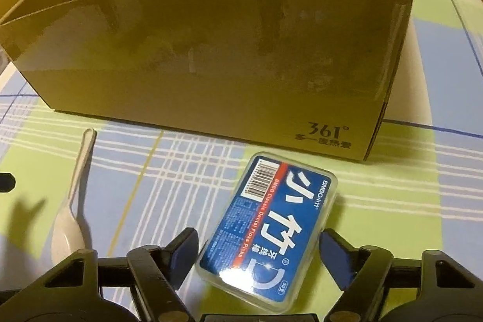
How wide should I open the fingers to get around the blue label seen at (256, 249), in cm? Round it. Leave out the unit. 5
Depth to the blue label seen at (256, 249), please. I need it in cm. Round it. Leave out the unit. 15
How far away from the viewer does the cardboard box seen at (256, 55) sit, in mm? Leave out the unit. 142
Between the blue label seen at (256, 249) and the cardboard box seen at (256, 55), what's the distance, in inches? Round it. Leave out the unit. 4
